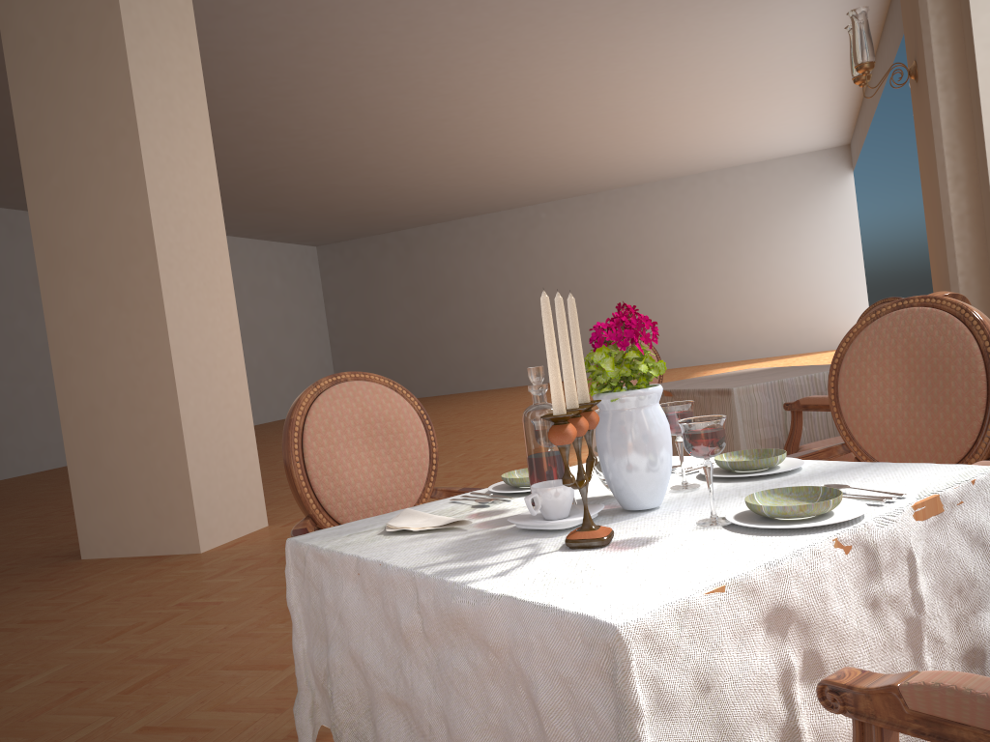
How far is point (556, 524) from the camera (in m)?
1.215
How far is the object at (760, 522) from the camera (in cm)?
107.9
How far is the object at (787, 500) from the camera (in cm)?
107.8
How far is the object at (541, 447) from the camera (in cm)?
132.0
